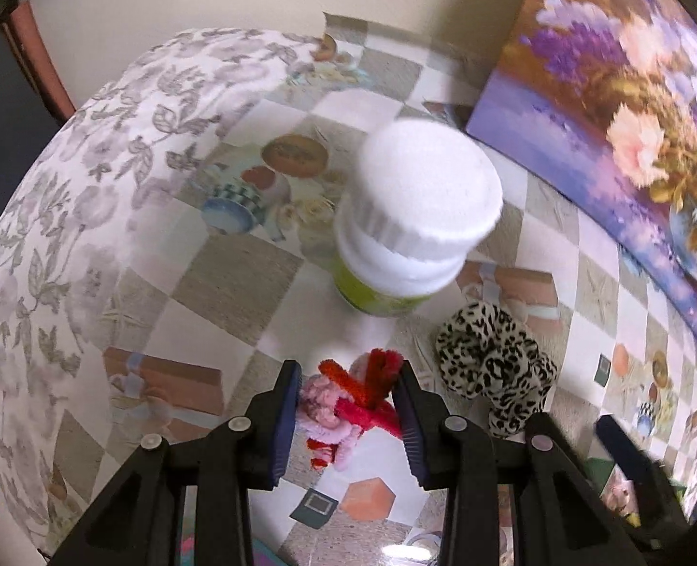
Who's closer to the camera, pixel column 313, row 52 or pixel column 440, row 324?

pixel column 440, row 324

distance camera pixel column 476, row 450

~0.061 metres

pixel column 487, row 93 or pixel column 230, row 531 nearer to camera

pixel column 230, row 531

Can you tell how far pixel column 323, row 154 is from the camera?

~0.212 metres

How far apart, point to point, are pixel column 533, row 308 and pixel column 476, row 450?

~0.163 metres

